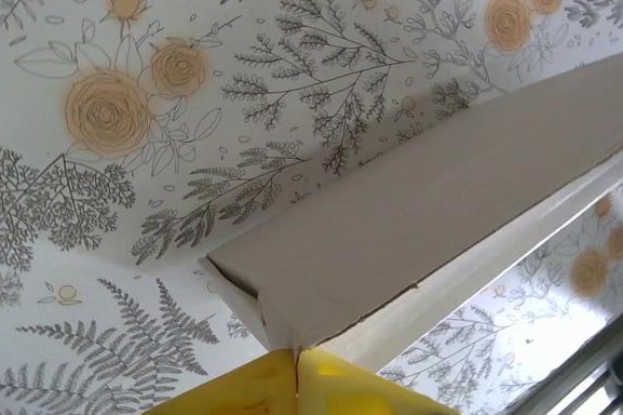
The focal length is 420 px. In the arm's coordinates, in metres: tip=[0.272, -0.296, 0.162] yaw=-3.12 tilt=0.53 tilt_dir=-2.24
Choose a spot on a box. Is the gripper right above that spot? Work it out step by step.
Box: pixel (360, 269)
Going straight down, the gripper lands at: (272, 343)
Error right in the image ≈ 0.027 m
Error up in the image ≈ 0.017 m
Image right, in the arm's axes = (cos(yaw), sin(yaw)) = (cos(-3.12), sin(-3.12)) = (-1.000, -0.022)
Image up, in the arm's axes = (-sin(yaw), cos(yaw)) = (0.022, -1.000)
Move = error right × image right + error up × image up = 0.027 × (-1.000, -0.022) + 0.017 × (0.022, -1.000) = (-0.027, -0.018) m
New position = tip + move = (0.272, -0.296) + (-0.027, -0.018) = (0.245, -0.314) m
Distance to move = √((-0.027)² + (-0.018)²) = 0.032 m
Lined up (within 0.02 m)? 0.032 ≥ 0.02, so no
